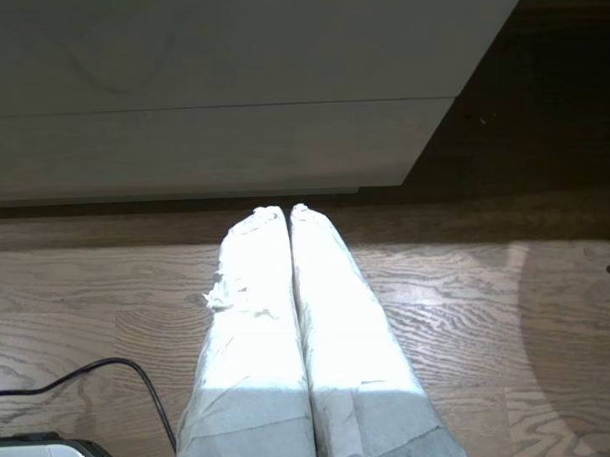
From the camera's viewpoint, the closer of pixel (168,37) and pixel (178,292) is pixel (168,37).
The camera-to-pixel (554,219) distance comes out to 96.8cm.
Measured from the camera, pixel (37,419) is 79.9cm away.
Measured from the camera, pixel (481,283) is 92.3cm away.
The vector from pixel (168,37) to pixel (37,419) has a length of 63.8cm.
